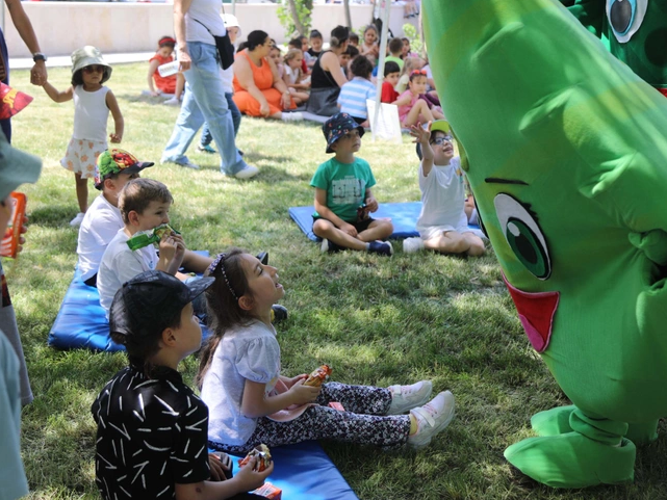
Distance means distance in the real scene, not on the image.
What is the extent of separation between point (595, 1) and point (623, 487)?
2041 millimetres

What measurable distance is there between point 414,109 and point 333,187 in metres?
4.29

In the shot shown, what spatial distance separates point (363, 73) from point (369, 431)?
840cm

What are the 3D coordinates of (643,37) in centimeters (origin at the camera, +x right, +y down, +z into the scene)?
(122, -83, 301)

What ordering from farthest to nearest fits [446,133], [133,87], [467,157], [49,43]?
[49,43] → [133,87] → [446,133] → [467,157]

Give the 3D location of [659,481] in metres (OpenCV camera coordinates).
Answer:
(1.30, 0.93, 3.08)

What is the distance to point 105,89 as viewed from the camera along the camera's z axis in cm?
622

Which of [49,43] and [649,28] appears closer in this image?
[649,28]

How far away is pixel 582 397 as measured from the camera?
8.59ft

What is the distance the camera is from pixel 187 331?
94.5 inches

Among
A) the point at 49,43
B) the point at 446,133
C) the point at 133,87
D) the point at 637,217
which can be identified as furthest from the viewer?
the point at 49,43

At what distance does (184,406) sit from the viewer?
7.48 feet

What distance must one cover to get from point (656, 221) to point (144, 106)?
11.2 metres

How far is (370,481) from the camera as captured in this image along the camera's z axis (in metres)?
3.11

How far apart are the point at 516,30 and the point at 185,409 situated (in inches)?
62.0

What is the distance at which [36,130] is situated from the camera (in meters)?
9.90

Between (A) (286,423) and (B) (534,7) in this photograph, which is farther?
(A) (286,423)

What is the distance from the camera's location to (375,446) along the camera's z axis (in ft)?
10.9

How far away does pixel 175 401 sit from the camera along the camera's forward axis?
2279 mm

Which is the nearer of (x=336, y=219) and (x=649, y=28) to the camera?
(x=649, y=28)

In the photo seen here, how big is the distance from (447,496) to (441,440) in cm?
39

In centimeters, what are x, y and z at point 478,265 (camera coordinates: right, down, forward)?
(107, 12, 567)

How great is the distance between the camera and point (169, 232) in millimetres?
4048
